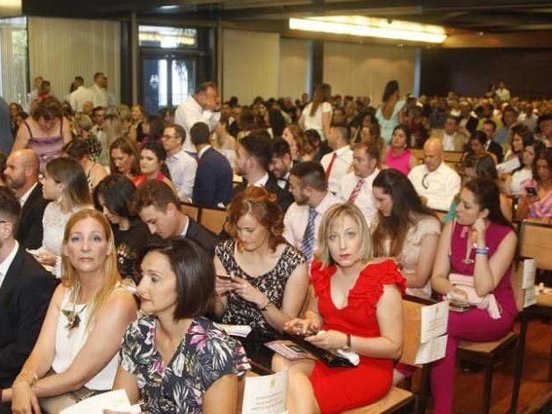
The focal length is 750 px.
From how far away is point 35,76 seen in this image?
13189 millimetres

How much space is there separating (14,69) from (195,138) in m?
7.77

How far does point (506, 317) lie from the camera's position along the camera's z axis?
389 centimetres

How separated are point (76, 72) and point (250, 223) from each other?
448 inches

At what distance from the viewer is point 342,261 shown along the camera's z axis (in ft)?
10.6

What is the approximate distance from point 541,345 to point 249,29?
41.7 feet

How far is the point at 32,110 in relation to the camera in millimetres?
6968

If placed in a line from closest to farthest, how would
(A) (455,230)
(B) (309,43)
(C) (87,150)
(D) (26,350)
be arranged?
1. (D) (26,350)
2. (A) (455,230)
3. (C) (87,150)
4. (B) (309,43)

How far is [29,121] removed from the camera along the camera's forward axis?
6985 millimetres

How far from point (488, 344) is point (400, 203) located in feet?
3.06

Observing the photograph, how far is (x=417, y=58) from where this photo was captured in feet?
82.1

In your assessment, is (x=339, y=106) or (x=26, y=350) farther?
(x=339, y=106)

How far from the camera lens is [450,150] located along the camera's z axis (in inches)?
404

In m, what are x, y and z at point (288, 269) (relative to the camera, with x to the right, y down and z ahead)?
(0.06, 0.28, 3.40)

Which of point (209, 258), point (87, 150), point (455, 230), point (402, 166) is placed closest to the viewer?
point (209, 258)

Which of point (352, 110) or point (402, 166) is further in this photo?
point (352, 110)

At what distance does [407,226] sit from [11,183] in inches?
110

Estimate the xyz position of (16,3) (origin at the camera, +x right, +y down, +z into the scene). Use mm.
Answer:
(-4358, -3413, 12531)

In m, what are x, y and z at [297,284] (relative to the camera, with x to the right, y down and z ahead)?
(0.10, 0.35, 3.38)

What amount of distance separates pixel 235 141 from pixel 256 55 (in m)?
8.48

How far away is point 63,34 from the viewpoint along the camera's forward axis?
13.5 metres

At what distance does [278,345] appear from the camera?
305 centimetres

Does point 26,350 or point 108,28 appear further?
point 108,28
